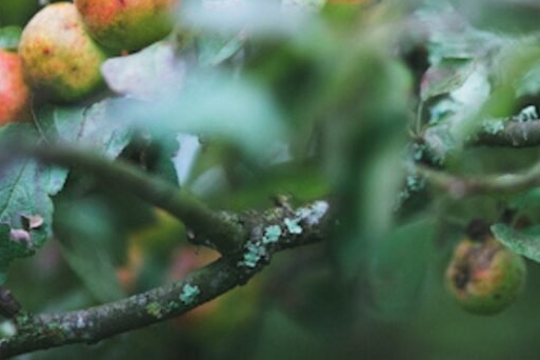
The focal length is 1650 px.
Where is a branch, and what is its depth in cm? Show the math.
Position in the image: (177, 292)
Edge pixels: (0, 355), (332, 216)
Span in pixels = sqrt((332 - 0)^2 + (355 - 216)^2) = 360 px
Actual span ≈ 17.7 cm
Distance from the camera = focal length * actual span / span in pixels = 1650 * 17.7 / 360 = 81.1 cm
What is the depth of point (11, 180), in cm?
84.5
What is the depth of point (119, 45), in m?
0.84
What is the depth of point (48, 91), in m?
0.85
